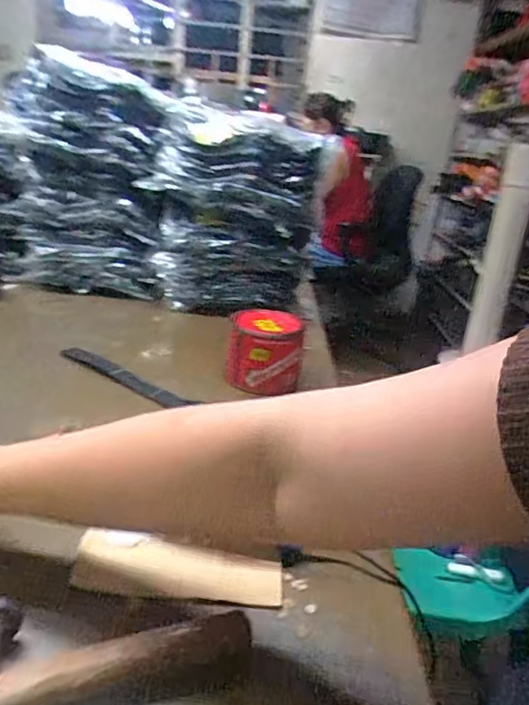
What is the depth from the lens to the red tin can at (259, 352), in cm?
74.8
